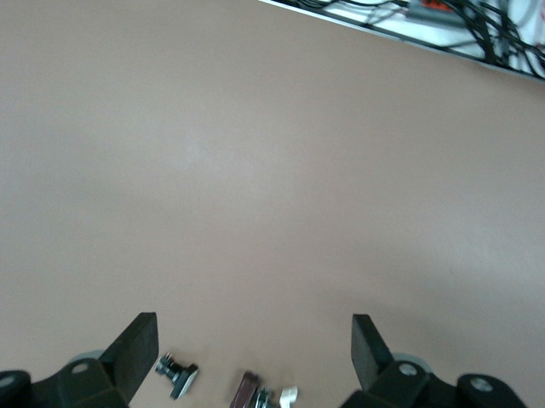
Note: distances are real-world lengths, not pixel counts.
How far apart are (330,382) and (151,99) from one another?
0.55 meters

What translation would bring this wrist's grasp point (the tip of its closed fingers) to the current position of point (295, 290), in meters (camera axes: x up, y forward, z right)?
(-0.070, 0.364, 0.042)

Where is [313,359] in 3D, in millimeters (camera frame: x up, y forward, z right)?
(-243, 526, 62)

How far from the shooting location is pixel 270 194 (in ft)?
1.75

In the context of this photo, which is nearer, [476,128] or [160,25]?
[476,128]

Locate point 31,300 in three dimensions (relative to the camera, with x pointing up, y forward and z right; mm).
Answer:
(-165, 581, -432)

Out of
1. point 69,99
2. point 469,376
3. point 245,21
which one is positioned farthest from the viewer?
point 69,99

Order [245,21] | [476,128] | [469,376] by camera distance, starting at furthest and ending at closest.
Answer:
[245,21], [476,128], [469,376]

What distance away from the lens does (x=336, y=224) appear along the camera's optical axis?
1.708 feet

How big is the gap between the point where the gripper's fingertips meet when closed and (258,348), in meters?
0.41

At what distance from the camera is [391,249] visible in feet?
1.68

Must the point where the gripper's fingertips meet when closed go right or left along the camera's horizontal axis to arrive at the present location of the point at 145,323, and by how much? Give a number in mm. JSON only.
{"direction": "left", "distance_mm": 45}

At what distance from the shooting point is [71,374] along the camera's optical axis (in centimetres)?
10.3

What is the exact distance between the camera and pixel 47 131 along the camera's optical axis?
22.66 inches

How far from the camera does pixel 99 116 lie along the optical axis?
56.5 cm

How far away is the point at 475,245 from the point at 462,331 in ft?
0.44

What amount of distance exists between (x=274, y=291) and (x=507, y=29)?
0.53 m

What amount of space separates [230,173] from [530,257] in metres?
0.47

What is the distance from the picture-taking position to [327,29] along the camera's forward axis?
52.1 cm

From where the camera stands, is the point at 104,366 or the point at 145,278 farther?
the point at 145,278

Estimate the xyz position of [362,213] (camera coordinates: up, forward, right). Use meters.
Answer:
(-0.010, 0.516, 0.136)

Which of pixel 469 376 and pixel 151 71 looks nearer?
pixel 469 376

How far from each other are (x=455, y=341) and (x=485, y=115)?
0.35 meters

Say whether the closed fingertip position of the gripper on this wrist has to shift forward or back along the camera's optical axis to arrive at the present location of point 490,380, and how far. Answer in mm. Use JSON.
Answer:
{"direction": "back", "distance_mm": 67}

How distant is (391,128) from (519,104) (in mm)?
189

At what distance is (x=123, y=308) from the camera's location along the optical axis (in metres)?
0.56

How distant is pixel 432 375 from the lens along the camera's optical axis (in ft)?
0.36
